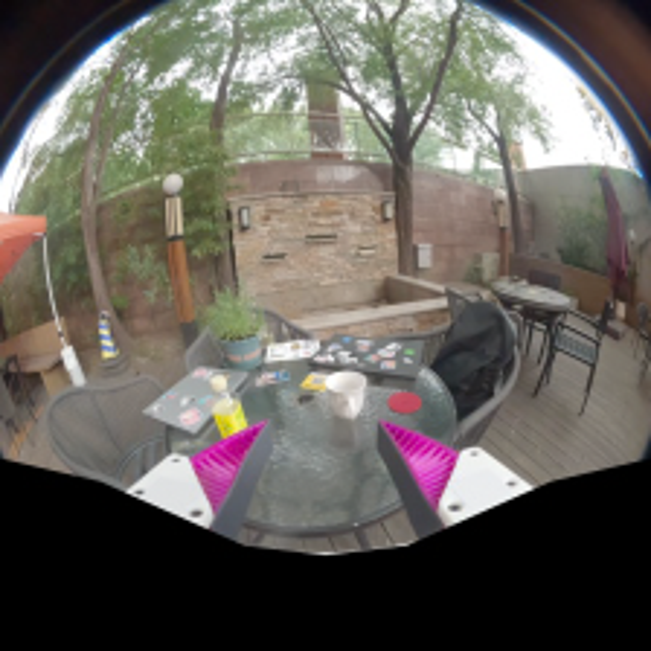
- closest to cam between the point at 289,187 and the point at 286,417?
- It's the point at 286,417.
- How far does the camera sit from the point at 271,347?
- Estimated at 103 cm.
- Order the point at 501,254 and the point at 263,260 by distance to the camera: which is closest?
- Going with the point at 263,260.
